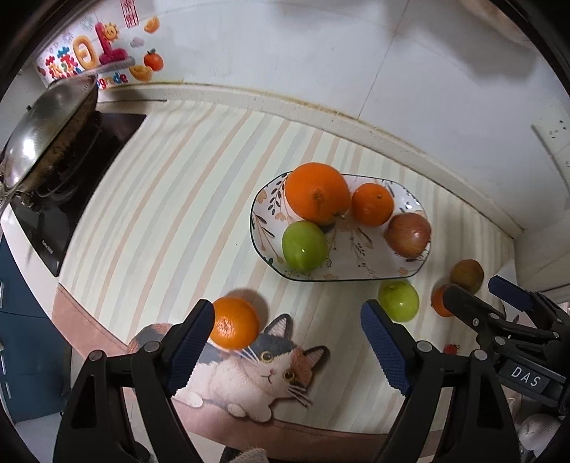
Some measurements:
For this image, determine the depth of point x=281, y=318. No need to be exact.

About 270 millimetres.

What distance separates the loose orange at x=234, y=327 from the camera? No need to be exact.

About 219 millimetres.

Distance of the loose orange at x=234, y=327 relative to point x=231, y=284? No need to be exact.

About 72 millimetres.

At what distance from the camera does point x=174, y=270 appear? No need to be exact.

About 276 millimetres.

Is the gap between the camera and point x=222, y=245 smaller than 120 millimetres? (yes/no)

No.

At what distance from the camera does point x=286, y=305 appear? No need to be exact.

About 276 millimetres.

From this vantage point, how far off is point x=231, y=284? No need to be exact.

About 278 millimetres.

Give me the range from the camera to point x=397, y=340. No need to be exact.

About 75 millimetres.

